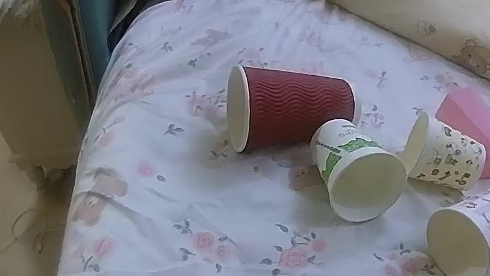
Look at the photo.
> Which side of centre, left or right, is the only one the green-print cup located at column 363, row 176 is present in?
Right.
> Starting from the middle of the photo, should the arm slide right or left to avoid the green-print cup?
Left.
